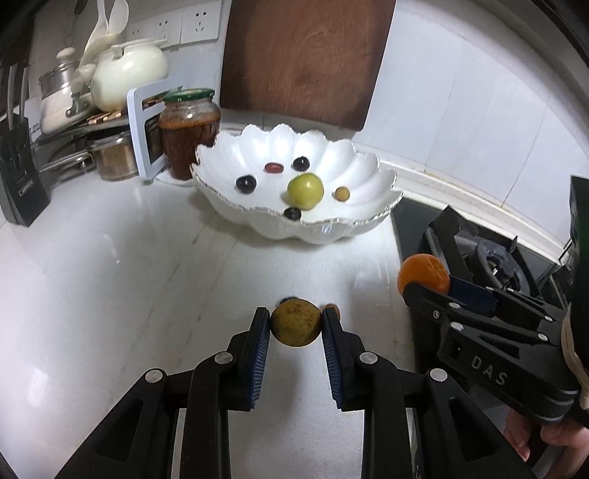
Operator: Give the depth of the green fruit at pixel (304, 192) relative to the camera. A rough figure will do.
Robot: 29 cm.
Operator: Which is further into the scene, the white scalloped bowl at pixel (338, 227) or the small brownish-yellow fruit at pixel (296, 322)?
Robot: The white scalloped bowl.
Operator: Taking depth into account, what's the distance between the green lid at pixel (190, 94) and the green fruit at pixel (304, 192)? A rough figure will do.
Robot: 22 cm.
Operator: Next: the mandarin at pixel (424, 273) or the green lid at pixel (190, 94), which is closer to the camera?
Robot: The mandarin.
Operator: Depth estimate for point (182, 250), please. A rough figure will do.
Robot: 25 cm.
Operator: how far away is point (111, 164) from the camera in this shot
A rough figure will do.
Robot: 32 cm.
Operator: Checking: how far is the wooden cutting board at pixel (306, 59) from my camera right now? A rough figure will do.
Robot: 31 cm.
